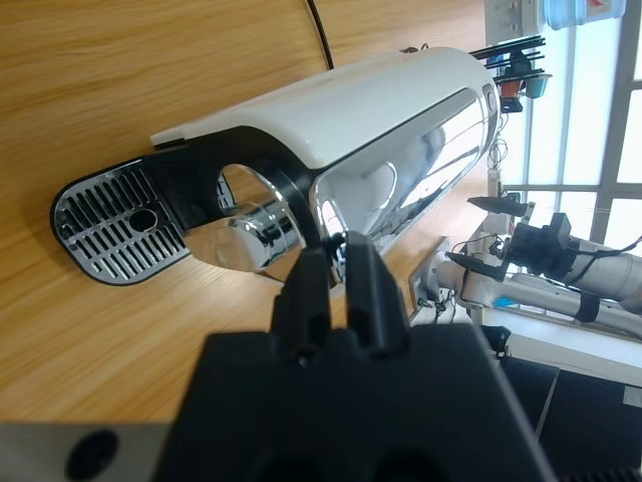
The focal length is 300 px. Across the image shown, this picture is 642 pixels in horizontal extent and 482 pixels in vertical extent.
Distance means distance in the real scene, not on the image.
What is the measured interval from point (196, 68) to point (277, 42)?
104 mm

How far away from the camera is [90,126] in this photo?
21.8cm

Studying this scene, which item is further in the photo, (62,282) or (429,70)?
(62,282)

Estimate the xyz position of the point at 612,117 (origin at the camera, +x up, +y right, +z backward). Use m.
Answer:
(0.993, 1.986, -2.011)

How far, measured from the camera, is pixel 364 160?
130 millimetres

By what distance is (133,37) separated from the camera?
0.227 m

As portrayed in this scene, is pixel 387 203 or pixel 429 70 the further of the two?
pixel 429 70

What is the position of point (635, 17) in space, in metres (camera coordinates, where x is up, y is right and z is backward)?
(1.492, 1.892, -1.664)

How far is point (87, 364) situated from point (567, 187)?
313.1 centimetres

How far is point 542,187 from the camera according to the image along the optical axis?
2.542 metres

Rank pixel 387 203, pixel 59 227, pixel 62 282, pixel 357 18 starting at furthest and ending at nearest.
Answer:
pixel 357 18, pixel 62 282, pixel 59 227, pixel 387 203

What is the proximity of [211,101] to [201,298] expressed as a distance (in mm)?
192

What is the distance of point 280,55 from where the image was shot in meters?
0.324

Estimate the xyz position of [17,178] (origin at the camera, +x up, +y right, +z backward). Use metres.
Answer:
(0.055, -0.209, -0.194)

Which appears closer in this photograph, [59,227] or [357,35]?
[59,227]

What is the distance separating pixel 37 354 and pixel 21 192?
0.120m

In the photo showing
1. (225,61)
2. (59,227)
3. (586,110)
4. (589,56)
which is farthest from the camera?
(586,110)

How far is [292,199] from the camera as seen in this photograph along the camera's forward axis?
121mm

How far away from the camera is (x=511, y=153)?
101.14 inches

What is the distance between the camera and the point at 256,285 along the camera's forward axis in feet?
1.174

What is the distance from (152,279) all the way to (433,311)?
62.9 centimetres

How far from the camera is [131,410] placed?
0.278 metres

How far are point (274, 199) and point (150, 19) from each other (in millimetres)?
226
